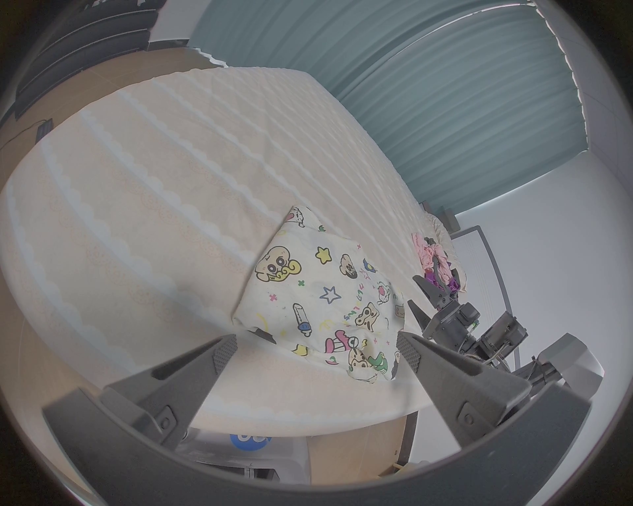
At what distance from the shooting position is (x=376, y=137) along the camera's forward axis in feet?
4.20

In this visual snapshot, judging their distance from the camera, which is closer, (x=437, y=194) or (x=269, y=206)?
(x=269, y=206)

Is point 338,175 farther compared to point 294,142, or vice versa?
point 338,175

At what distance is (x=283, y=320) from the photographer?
157mm

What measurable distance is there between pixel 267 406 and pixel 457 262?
1.60m

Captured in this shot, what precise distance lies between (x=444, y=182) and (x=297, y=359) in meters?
2.02

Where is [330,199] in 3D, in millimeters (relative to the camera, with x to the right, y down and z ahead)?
(32, -115, 357)

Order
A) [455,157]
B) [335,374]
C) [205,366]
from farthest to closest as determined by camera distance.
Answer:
[455,157]
[335,374]
[205,366]

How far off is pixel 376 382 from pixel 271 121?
0.58 meters

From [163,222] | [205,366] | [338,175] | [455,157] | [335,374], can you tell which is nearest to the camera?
[205,366]

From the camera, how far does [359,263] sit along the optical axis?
0.27 m

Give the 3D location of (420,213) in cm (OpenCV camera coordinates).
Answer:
(79.8, -30.2, 116.8)

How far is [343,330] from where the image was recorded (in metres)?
0.20

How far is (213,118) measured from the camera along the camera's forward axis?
21.8cm

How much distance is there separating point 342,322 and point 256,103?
49.1cm

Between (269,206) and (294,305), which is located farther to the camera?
(269,206)

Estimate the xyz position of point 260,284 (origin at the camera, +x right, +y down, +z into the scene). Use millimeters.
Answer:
(-53, 30, 159)

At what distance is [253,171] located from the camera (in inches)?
9.50

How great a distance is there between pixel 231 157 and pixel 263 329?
24.1cm

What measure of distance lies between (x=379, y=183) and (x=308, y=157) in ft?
1.36

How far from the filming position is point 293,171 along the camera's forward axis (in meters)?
0.31

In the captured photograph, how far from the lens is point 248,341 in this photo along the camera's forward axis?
15.8cm

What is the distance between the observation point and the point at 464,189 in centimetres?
140.9
